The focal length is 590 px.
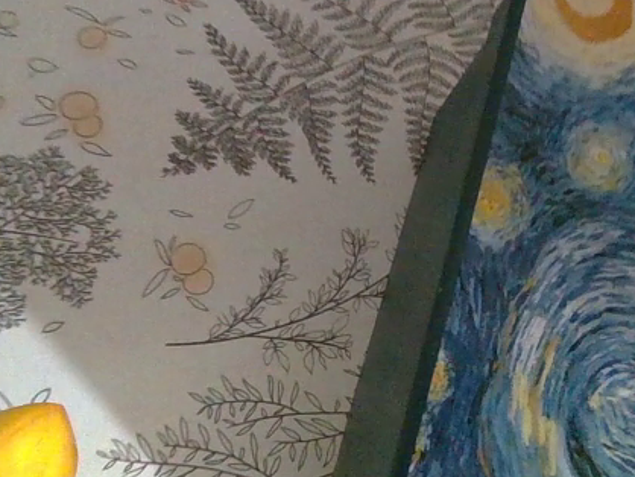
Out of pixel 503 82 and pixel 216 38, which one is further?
pixel 216 38

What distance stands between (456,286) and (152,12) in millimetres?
146

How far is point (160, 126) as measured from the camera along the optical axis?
189 mm

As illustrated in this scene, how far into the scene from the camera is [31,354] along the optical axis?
0.559 ft

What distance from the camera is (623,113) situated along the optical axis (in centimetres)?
12.1

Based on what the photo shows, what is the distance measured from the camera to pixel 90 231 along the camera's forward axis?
0.180m

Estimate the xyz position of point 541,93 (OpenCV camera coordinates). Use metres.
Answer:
(0.047, -0.030, 0.120)

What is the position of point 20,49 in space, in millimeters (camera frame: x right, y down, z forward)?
(-94, -60, 190)

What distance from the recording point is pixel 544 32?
0.124 meters

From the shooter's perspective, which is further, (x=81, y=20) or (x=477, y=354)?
(x=81, y=20)

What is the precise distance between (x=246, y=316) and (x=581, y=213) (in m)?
0.101

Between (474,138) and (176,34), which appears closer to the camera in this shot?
(474,138)

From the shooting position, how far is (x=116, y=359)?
6.79 inches

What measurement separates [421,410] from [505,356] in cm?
1.9

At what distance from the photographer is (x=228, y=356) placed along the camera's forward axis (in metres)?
0.176

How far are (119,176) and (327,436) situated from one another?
0.327ft

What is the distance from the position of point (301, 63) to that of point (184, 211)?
6.4 centimetres

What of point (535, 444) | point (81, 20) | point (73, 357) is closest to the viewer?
point (535, 444)

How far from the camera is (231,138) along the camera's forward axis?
0.191 m

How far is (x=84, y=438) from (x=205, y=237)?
0.064m

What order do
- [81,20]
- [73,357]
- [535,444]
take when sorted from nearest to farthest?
[535,444] < [73,357] < [81,20]

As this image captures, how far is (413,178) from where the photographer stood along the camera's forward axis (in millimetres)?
194

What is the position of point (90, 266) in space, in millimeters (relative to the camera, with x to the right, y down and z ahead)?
(-66, 8, 177)
